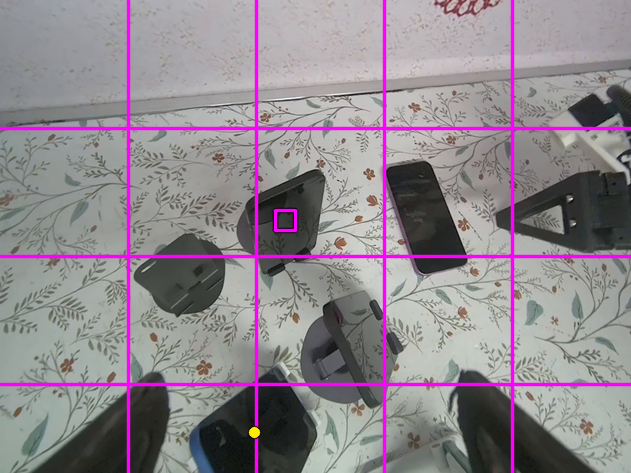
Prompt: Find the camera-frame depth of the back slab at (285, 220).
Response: around 28.2 cm

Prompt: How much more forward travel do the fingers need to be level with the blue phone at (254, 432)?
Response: around 7.0 cm

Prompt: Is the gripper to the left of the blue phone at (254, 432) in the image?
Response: no

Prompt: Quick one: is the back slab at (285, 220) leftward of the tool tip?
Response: yes

